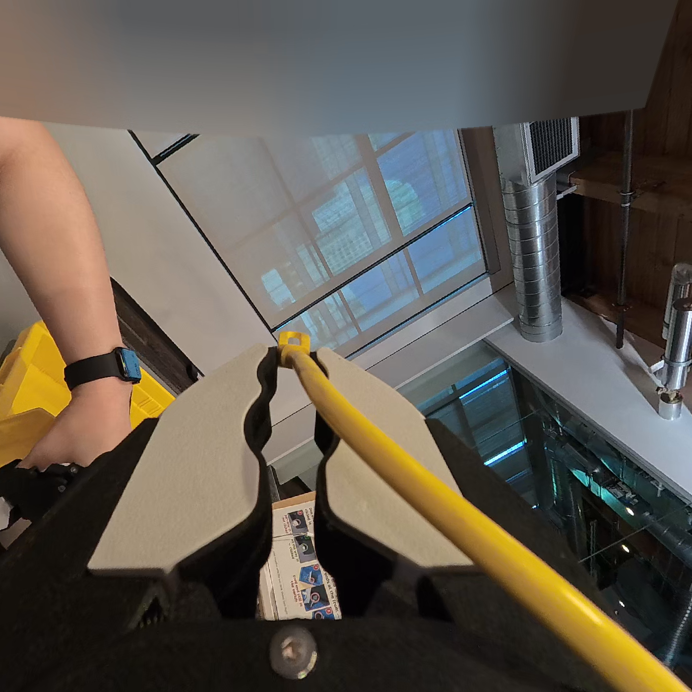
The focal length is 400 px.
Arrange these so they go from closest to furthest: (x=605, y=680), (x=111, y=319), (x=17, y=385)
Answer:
(x=605, y=680) < (x=111, y=319) < (x=17, y=385)

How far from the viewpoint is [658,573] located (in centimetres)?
455.3

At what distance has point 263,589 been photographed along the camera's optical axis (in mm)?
483

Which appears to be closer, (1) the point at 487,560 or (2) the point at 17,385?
(1) the point at 487,560

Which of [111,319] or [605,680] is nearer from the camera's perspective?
[605,680]

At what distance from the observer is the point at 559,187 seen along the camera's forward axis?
3168 mm

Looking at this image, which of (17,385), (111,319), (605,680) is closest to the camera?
(605,680)

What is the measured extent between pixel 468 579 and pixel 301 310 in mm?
3530

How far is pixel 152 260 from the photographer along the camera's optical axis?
2789 millimetres

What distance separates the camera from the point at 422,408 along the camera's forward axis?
4.818 meters

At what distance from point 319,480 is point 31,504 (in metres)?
0.324

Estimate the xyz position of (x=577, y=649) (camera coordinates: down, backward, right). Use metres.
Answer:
(0.037, -0.050, 0.027)

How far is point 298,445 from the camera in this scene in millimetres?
3666

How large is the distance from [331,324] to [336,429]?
12.015 ft

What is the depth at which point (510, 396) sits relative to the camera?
17.043ft

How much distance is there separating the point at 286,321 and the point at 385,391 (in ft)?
11.424

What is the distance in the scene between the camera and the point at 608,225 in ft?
11.220

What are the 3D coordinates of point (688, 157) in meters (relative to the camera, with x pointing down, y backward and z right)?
(-1.065, -2.667, 1.935)

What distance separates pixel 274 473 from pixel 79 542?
4.058 metres

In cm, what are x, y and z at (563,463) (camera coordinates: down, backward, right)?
(134.2, -470.8, 235.7)

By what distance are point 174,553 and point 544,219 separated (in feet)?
10.853

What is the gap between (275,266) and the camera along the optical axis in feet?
10.685
